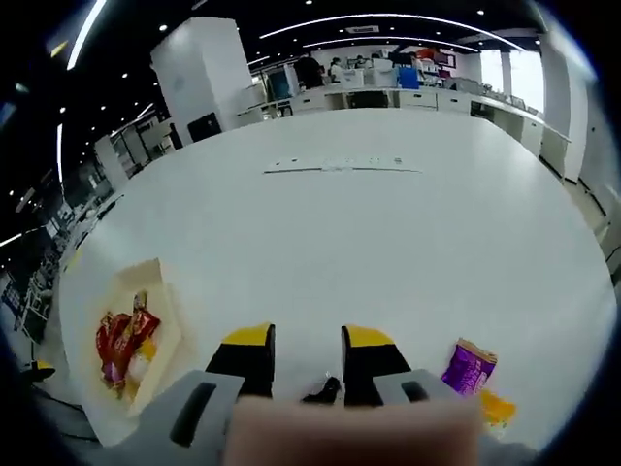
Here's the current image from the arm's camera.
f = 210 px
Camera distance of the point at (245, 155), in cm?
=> Looks like 52 centimetres.
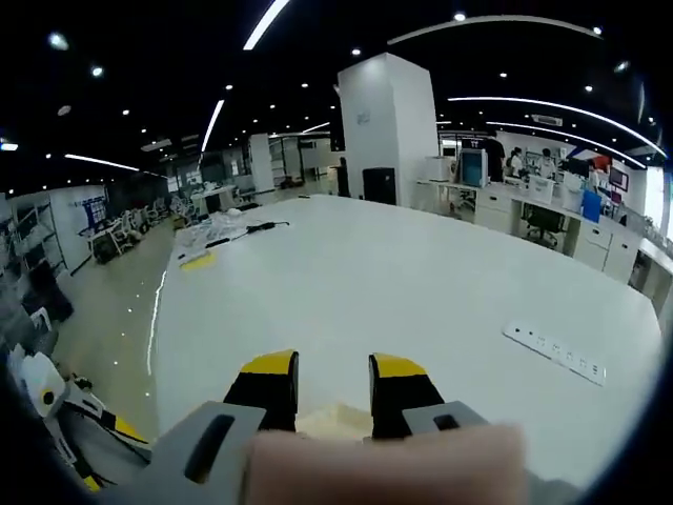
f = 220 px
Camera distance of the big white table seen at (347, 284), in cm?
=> Looks like 53 centimetres.
